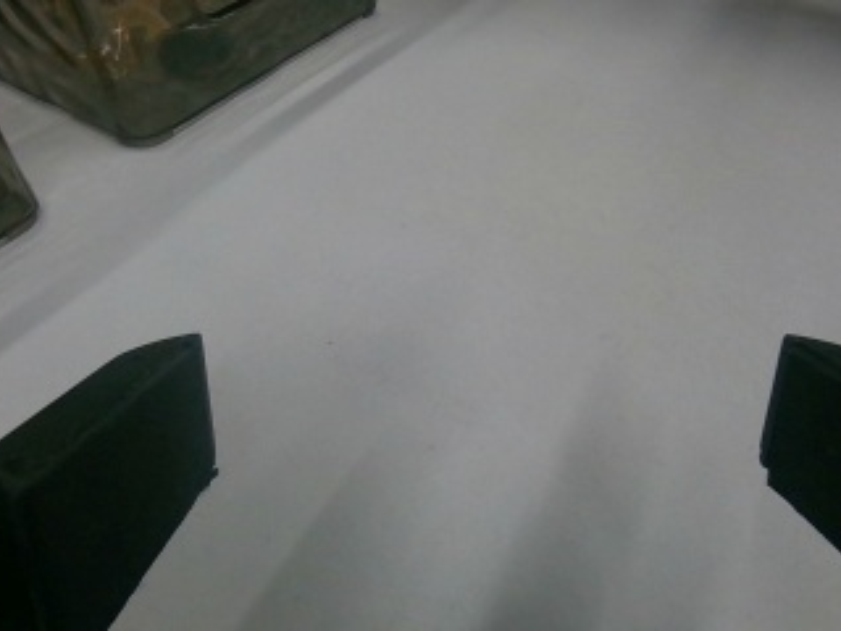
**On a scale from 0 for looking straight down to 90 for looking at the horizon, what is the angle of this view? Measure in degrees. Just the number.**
39

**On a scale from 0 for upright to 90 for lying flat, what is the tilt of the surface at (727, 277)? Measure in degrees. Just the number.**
90

